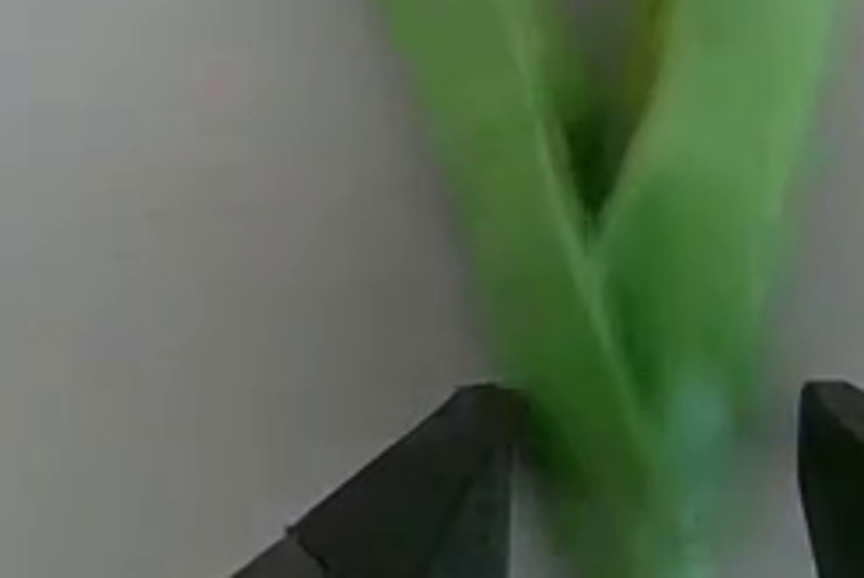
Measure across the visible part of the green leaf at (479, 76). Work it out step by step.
Physical size ≈ 1.3 cm
Opposite edges: (422, 99), (562, 44)
Size in pixels = √((562 - 422)² + (99 - 44)²) = 150 px
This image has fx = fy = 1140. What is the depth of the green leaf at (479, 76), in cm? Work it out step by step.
Distance from the camera = focal length × physical size / size in pixels = 1140 × 1.3 / 150 = 9.9 cm
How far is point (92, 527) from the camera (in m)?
0.115
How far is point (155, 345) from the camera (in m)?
0.110
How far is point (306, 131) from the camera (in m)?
0.105
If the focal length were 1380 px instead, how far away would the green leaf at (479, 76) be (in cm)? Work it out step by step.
Distance from the camera = focal length × physical size / size in pixels = 1380 × 1.3 / 150 = 12.0 cm
